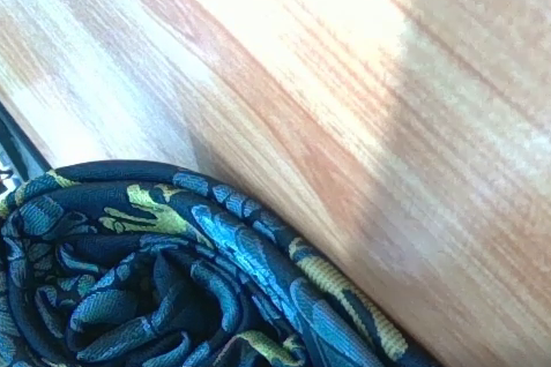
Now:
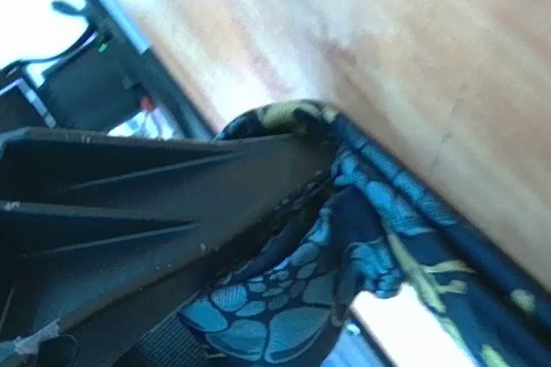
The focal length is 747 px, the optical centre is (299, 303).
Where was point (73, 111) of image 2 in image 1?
out of view
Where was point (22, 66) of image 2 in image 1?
out of view
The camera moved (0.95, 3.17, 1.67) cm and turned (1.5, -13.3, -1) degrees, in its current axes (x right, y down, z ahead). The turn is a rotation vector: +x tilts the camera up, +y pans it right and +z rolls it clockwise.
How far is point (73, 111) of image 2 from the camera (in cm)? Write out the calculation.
Same point in image 1: out of view, so can't triangulate
Estimated depth ≈ 54.2 cm
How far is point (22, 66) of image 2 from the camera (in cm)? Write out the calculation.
Same point in image 1: out of view, so can't triangulate
Estimated depth ≈ 54.0 cm
